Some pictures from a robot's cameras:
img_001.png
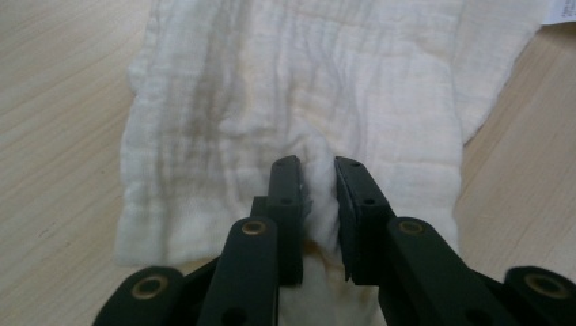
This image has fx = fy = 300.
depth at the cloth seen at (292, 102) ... 125 mm
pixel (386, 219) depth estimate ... 75 mm
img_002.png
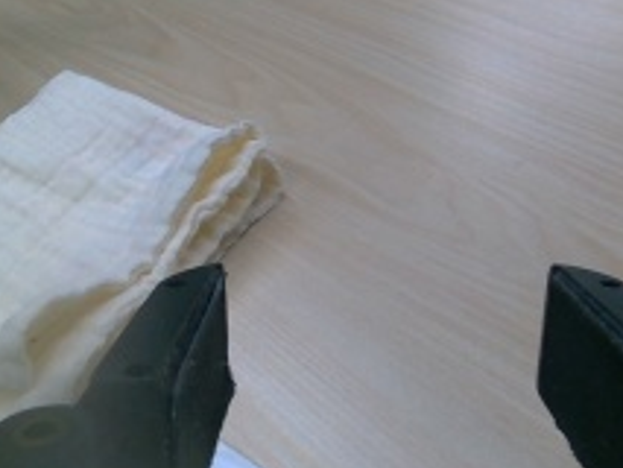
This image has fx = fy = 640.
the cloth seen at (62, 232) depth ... 251 mm
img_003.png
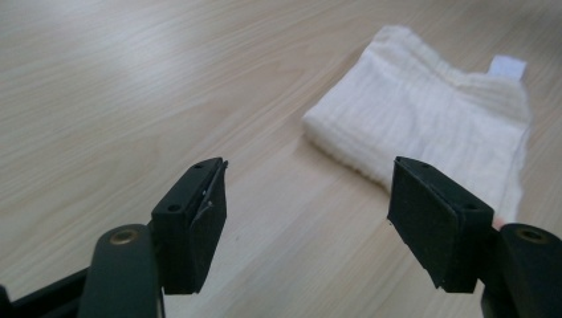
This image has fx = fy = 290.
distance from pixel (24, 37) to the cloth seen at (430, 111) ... 348 mm
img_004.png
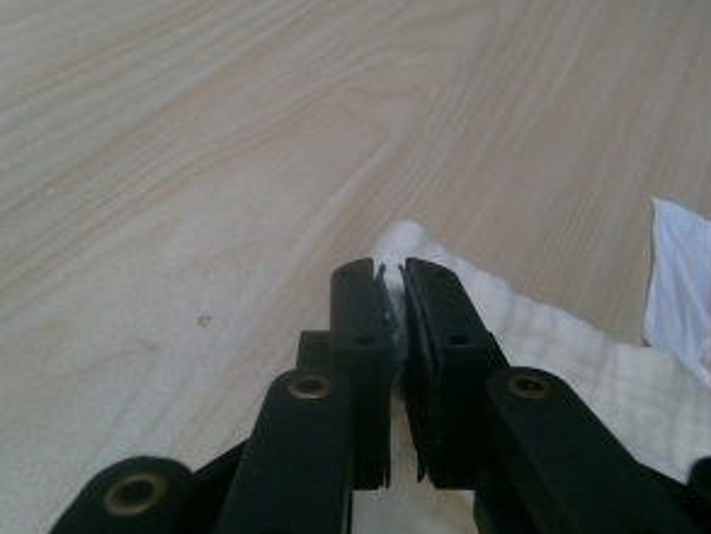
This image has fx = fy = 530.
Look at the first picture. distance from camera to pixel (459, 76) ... 140 mm
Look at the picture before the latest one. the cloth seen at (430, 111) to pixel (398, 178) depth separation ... 145 mm
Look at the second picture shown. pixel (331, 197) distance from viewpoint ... 259 mm
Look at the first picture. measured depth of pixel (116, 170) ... 125 mm
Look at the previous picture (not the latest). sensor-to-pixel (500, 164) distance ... 219 mm
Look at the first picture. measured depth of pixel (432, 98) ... 128 mm
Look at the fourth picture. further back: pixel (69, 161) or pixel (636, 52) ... Pixel (636, 52)
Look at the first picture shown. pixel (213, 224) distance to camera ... 95 mm
